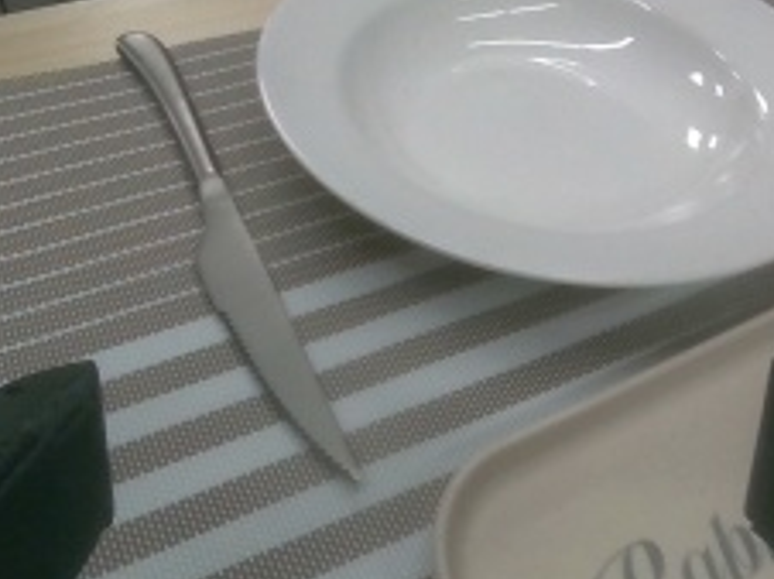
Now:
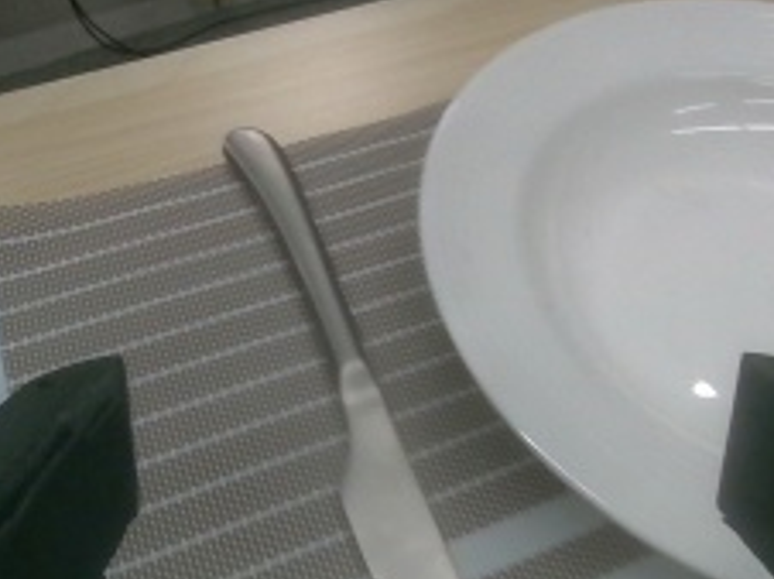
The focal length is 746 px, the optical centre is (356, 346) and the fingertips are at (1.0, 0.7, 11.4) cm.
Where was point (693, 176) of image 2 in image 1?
[473, 48]
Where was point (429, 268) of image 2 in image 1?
[271, 112]
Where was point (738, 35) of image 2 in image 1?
out of view
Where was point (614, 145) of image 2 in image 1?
[415, 29]
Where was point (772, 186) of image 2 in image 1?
[529, 50]
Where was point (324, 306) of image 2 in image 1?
[190, 143]
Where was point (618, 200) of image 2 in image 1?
[421, 68]
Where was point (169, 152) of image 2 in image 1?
[74, 58]
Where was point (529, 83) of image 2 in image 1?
out of view
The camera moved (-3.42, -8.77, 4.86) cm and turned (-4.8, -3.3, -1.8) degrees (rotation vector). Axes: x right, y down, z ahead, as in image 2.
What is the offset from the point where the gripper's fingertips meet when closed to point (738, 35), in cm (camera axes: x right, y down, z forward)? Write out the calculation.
Match in image 1: out of view, so can't triangulate
Depth: about 25.0 cm
Right of the camera = (x - centre x) * depth / focal length = (738 - 356) * 25.0 / 746 = 12.8 cm
Down from the camera = (y - centre y) * depth / focal length = (35 - 346) * 25.0 / 746 = -10.4 cm
From the fingertips = (right, down, depth) - fingertips = (12.8, -10.4, 25.0) - (1.0, 0.7, 11.4) = (11.8, -11.1, 13.6) cm
Is that point where the fingertips would close? no
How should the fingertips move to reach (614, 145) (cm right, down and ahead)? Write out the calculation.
Match in image 1: (415, 29)
Lens distortion: small
Without the rotation = (415, 29) rotated by (4.8, 3.3, 1.8) degrees = (473, -47)
Disparity in y = -47 - 145 = -192 px
Pixels from centre = -47 - 346 = -393 px
Depth = (focal length * move down - pixels from centre * move ahead) / disparity = (746 * (-8.77) - (-393) * 4.86) / (-192) = (-6542.42 - (-1909.98)) / (-192) = -4632.44 / (-192) = 24.1 cm
Right of the camera = (x - centre x) * depth / focal length = (614 - 356) * 24.1 / 746 = 8.3 cm
Down from the camera = (y - centre y) * depth / focal length = (145 - 346) * 24.1 / 746 = -6.5 cm
From the fingertips = (right, down, depth) - fingertips = (8.3, -6.5, 24.1) - (1.0, 0.7, 11.4) = (7.3, -7.2, 12.7) cm
Is that point where the fingertips would close? no
